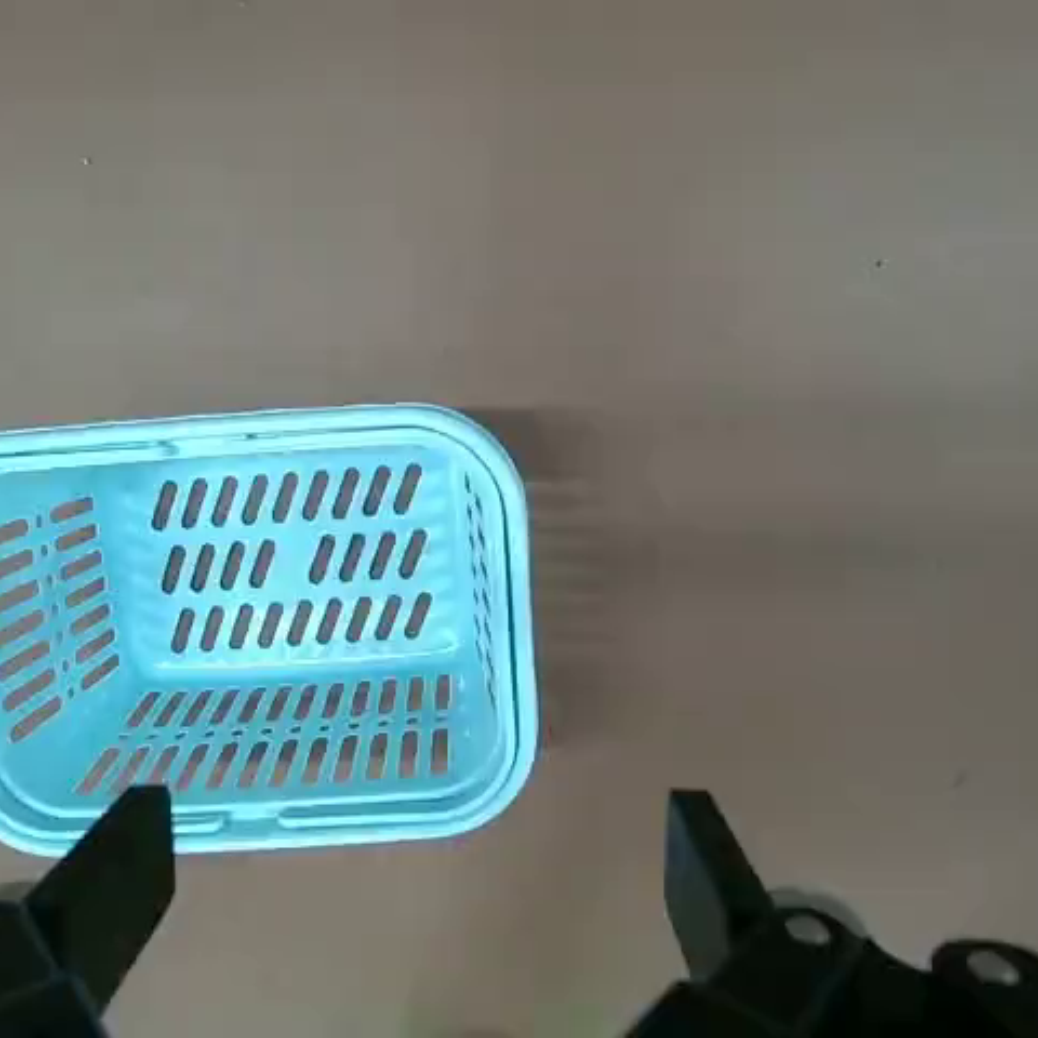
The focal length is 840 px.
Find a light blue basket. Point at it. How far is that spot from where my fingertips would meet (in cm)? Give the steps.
Where the fingertips would meet: pixel (424, 803), depth ~ 15.6 cm
Light blue basket: pixel (260, 615), depth ~ 61.9 cm
Ahead = object depth - fingertip depth = 61.9 - 15.6 = 46.3 cm
Right of the fingertips ~ -14.5 cm
Down from the fingertips ~ 1.1 cm
Total distance = sqrt(ahead**2 + right**2 + down**2) = sqrt(46.3**2 + (-14.5)**2 + 1.1**2) = 48.5 cm
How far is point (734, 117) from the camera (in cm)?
54.7
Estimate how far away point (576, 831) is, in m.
0.66
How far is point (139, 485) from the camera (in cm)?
59.6
